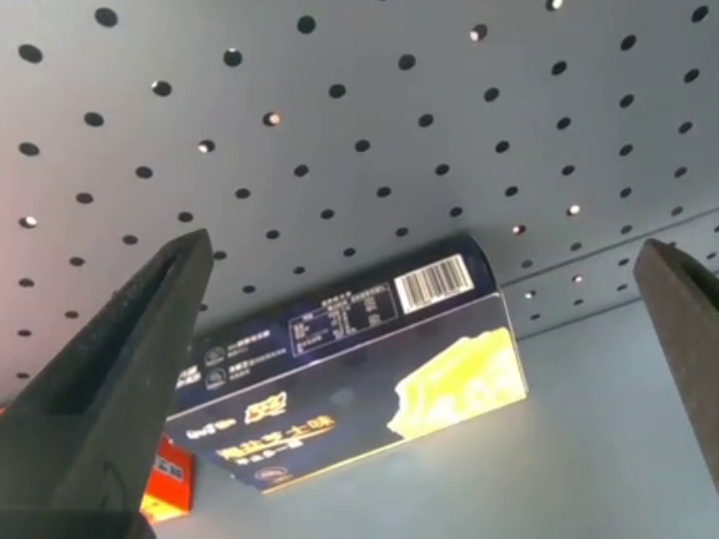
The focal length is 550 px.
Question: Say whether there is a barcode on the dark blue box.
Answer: Yes, there is.

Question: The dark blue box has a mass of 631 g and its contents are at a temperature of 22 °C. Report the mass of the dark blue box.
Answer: The dark blue box has a mass of 631 g.

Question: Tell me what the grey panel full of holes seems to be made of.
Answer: It seems to be made of painted metal.

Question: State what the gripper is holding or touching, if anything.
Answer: The gripper doesn't appear to be holding or touching anything.

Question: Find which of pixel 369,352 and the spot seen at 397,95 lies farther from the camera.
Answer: pixel 369,352

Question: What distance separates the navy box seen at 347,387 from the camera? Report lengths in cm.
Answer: 24.4 centimetres

